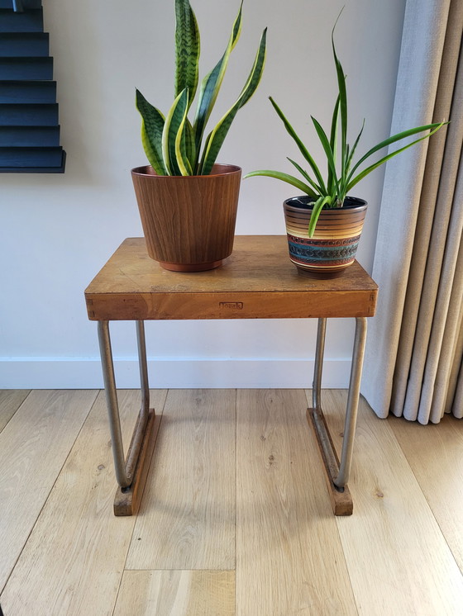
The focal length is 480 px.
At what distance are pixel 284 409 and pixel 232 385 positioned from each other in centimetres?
20

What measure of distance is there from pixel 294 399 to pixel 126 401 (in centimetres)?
54

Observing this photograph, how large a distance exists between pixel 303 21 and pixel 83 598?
1.41 meters

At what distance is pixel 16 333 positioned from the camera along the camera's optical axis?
155 centimetres

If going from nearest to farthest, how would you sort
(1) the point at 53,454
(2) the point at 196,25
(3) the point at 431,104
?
1. (2) the point at 196,25
2. (3) the point at 431,104
3. (1) the point at 53,454

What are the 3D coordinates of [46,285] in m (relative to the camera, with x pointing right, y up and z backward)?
(-0.57, 0.07, -1.49)

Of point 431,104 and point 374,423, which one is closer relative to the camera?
point 431,104

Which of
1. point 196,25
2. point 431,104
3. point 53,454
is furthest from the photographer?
point 53,454

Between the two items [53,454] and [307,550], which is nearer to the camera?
[307,550]

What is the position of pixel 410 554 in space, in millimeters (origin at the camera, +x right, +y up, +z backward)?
(385, -530, -1027)

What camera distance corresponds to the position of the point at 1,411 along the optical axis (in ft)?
4.91

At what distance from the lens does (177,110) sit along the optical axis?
0.91 m

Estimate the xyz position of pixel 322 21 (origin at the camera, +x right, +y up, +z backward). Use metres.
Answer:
(0.23, 0.73, -1.21)

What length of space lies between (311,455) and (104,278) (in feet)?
2.42

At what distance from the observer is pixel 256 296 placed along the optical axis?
0.93 m

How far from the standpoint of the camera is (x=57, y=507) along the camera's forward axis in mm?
1151

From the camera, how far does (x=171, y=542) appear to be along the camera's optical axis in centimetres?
105

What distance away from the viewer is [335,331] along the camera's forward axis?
1.53 metres

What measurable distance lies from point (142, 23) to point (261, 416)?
113 centimetres

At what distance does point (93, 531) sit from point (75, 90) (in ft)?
3.63

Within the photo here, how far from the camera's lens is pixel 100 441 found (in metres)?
1.37

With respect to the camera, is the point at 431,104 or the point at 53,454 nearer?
the point at 431,104

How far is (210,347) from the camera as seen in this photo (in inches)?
61.1
